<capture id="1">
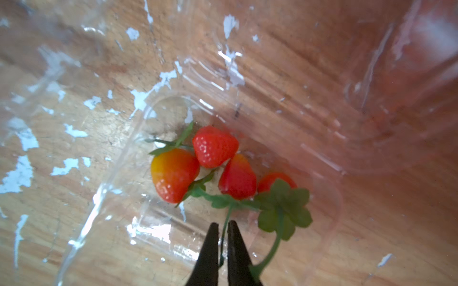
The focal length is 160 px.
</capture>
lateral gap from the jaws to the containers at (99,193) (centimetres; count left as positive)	8.4
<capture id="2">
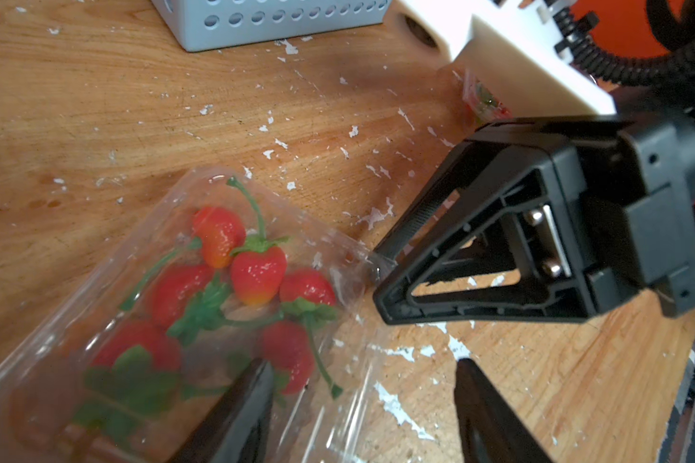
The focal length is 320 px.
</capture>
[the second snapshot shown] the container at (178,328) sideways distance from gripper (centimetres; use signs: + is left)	7.4
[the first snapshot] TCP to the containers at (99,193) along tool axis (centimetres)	1.8
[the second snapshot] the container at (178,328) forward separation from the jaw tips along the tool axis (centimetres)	2.9
